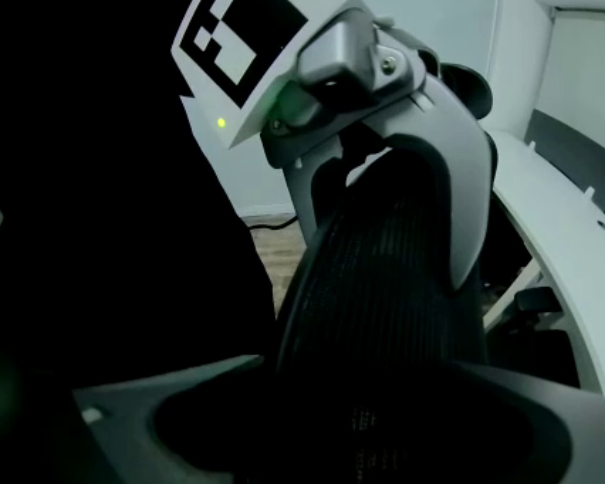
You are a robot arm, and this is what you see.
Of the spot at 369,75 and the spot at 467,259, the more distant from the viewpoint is the spot at 467,259.
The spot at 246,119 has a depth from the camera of 9 centimeters.
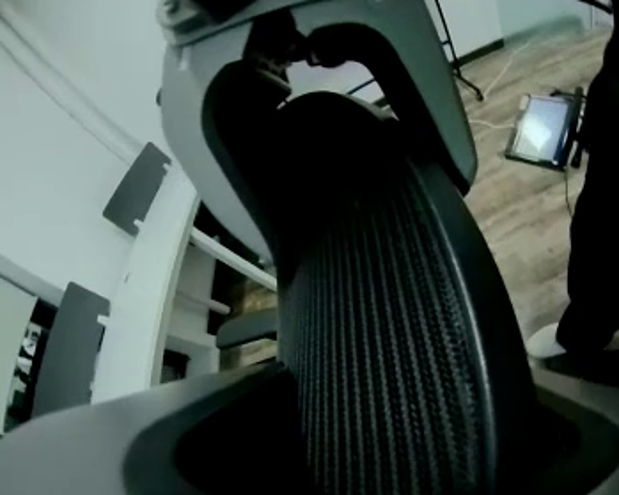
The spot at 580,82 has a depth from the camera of 96 centimeters.
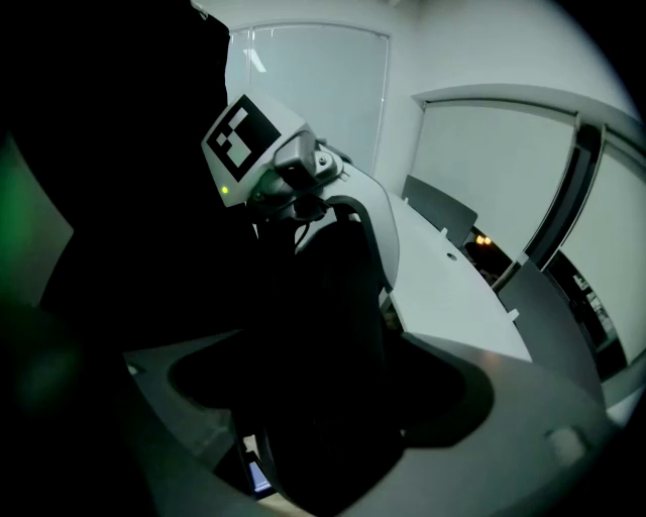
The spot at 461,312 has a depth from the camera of 47 centimeters.
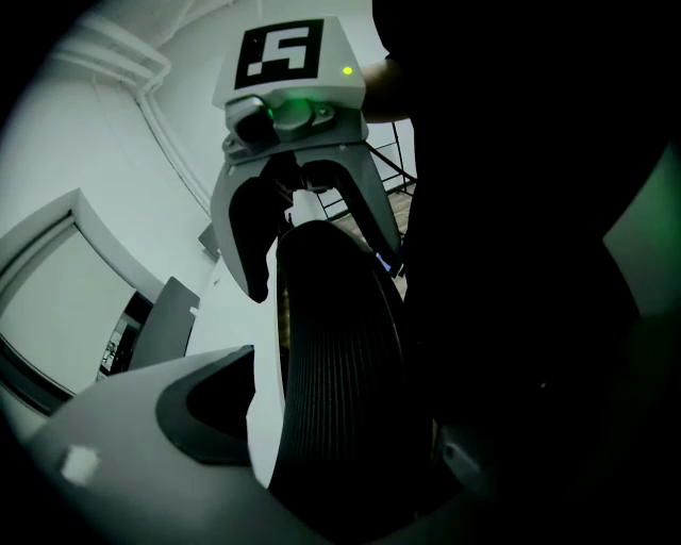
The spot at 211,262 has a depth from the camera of 118 centimeters.
